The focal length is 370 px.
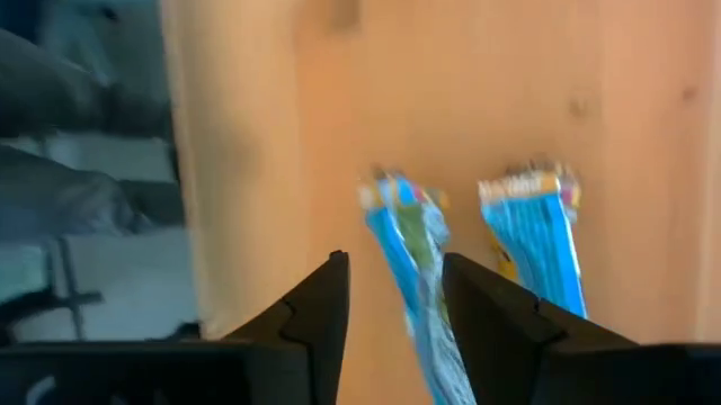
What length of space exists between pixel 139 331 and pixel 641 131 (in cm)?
191.2

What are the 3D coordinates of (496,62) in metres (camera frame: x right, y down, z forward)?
(0.056, -0.059, 0.150)

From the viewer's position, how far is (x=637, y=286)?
142 millimetres

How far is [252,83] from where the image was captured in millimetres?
196

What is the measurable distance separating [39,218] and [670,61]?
87.7 centimetres

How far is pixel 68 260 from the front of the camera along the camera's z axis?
5.457 ft

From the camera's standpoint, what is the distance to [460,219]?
16.4cm

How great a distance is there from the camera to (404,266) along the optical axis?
5.32 inches

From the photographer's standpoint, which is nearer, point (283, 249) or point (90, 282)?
point (283, 249)

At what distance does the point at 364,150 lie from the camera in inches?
6.95

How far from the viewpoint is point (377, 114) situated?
17.1 centimetres

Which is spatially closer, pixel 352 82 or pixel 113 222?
pixel 352 82

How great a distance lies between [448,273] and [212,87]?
0.174 metres

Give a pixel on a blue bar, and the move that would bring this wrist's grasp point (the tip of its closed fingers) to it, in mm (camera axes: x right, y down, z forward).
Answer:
(412,263), offset (8, 3, 26)

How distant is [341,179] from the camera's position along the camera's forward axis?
0.601 feet

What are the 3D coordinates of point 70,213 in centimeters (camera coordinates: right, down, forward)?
(-56.8, 1.5, 70.3)

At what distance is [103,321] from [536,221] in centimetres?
207.1

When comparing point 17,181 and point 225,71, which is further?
point 17,181
